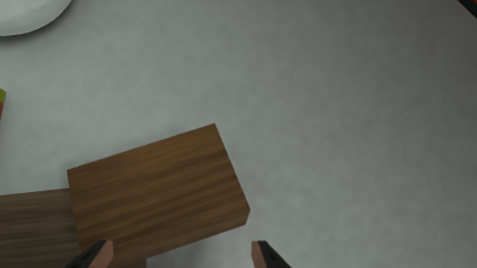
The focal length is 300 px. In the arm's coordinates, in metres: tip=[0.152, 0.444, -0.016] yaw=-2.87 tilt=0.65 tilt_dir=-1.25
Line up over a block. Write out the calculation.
Block: at (157, 196)
Where the gripper would land if lowered vertically: (192, 262)
Gap right in the image ≈ -0.014 m
Gap up in the image ≈ 0.027 m
Image right, in the arm's axes = (cos(yaw), sin(yaw)) = (cos(-2.87), sin(-2.87)) = (-0.963, -0.268)
Image up, in the arm's axes = (-sin(yaw), cos(yaw)) = (0.268, -0.963)
Move = gap right × image right + gap up × image up = -0.014 × (-0.963, -0.268) + 0.027 × (0.268, -0.963) = (0.021, -0.022) m
New position = tip + move = (0.152, 0.444) + (0.021, -0.022) = (0.173, 0.422) m
Distance to move = √(0.021² + (-0.022)²) = 0.030 m
Lined up to begin with (within 0.02 m)? 0.030 ≥ 0.02, so no
